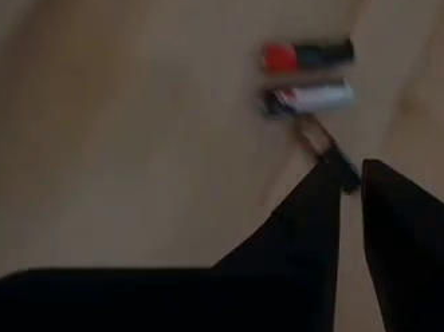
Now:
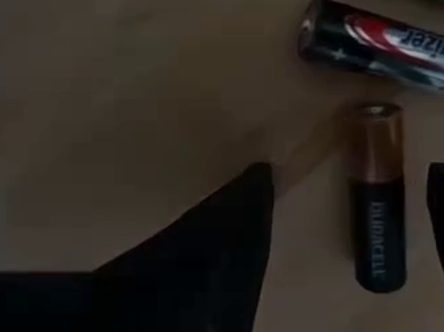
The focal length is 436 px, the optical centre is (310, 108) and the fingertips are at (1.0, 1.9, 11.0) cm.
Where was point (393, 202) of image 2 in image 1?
[334, 157]
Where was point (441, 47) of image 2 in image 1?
[319, 86]
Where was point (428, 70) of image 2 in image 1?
[317, 99]
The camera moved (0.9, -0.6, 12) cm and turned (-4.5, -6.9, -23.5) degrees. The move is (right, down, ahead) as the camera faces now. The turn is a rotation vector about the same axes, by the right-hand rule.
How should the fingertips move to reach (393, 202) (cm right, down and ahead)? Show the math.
In image 1: (334, 157)
Lens distortion: small
Without the rotation = (334, 157) rotated by (4.5, 6.9, 23.5) degrees = (371, 140)
Disparity in y = 140 − 202 = -62 px
Pixels from centre = 140 − 108 = 32 px
Depth = (focal length × move down − pixels from centre × move ahead) / disparity = (436 × (-0.6) − 32 × 12) / (-62) = (-261.6 − 384) / (-62) = -645.6 / (-62) = 10.4 cm
Right of the camera = (x − centre x) × depth / focal length = (393 − 310) × 10.4 / 436 = 2.0 cm
Down from the camera = (y − centre y) × depth / focal length = (202 − 108) × 10.4 / 436 = 2.2 cm
Offset = (right, down, depth) − fingertips = (2.0, 2.2, 10.4) − (1.0, 1.9, 11.0) = (1.0, 0.3, -0.6) cm
If I closed now, would that point be between the fingertips? yes
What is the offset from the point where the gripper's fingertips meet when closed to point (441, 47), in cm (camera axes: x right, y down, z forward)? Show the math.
In image 1: (319, 86)
Lens distortion: small
Without the rotation = (319, 86) rotated by (4.5, 6.9, 23.5) degrees = (386, 68)
Disparity in x = 386 − 441 = -55 px
Pixels from centre = 386 − 310 = 76 px
Depth = (focal length × move right − pixels from centre × move ahead) / disparity = (436 × 0.9 − 76 × 12) / (-55) = (392.4 − 912) / (-55) = -519.6 / (-55) = 9.4 cm
Right of the camera = (x − centre x) × depth / focal length = (441 − 310) × 9.4 / 436 = 2.8 cm
Down from the camera = (y − centre y) × depth / focal length = (47 − 108) × 9.4 / 436 = -1.3 cm
Offset = (right, down, depth) − fingertips = (2.8, -1.3, 9.4) − (1.0, 1.9, 11.0) = (1.8, -3.2, -1.6) cm
If I closed now, would that point be between the fingertips? no
